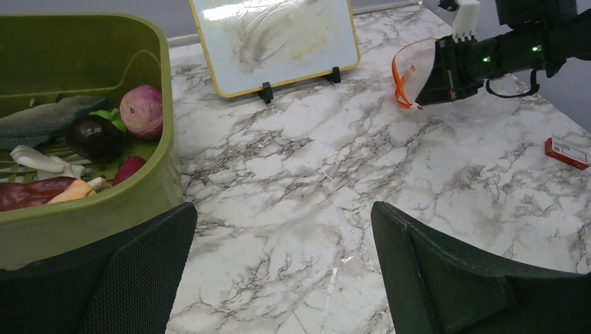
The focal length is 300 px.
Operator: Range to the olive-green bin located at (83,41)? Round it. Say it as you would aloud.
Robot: Fifteen inches
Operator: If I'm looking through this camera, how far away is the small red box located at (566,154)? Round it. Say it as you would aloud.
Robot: Twenty-two inches
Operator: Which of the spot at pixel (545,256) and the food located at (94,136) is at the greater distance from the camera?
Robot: The spot at pixel (545,256)
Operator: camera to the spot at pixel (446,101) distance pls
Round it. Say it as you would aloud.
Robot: Nineteen inches
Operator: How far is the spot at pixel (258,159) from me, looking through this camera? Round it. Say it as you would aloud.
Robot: Nineteen inches
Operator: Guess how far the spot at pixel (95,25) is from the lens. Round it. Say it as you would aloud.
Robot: Fifteen inches
